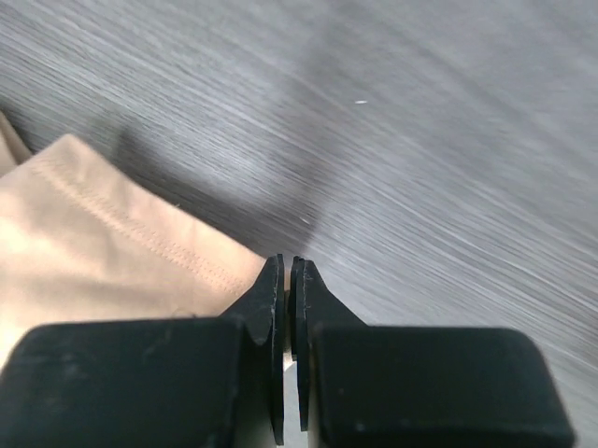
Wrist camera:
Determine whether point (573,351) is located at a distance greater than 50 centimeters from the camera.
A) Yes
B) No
B)
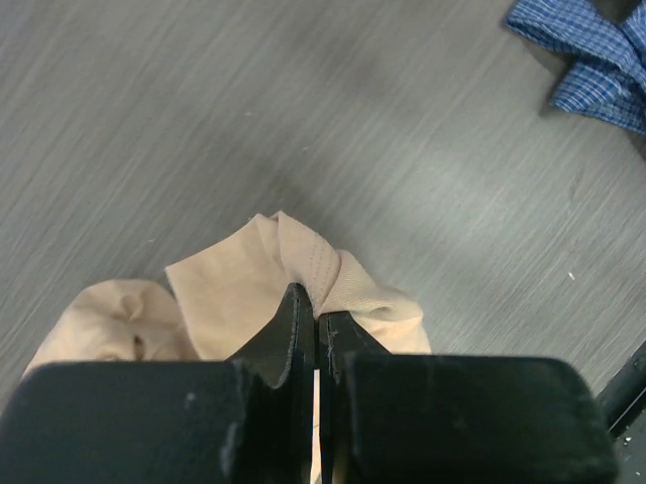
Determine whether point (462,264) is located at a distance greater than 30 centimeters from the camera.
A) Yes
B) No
A)
